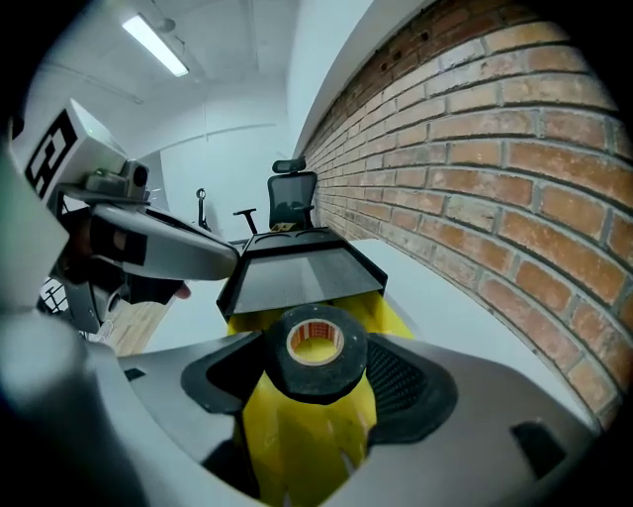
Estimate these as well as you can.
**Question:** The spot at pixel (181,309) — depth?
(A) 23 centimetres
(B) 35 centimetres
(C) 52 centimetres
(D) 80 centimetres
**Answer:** A

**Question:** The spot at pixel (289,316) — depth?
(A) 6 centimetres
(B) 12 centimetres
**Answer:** B

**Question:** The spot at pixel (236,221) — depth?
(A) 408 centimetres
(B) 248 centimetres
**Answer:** B

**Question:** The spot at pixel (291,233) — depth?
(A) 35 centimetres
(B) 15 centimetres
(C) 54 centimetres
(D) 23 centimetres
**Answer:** A

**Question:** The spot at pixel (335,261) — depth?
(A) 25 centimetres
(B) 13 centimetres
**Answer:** A

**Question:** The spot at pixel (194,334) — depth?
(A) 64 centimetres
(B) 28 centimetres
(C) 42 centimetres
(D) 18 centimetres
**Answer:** D

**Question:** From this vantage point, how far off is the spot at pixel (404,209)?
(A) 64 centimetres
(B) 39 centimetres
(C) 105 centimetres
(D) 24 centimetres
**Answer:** B

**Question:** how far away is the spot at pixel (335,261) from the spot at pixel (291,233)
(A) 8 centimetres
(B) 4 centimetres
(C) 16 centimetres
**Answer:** C

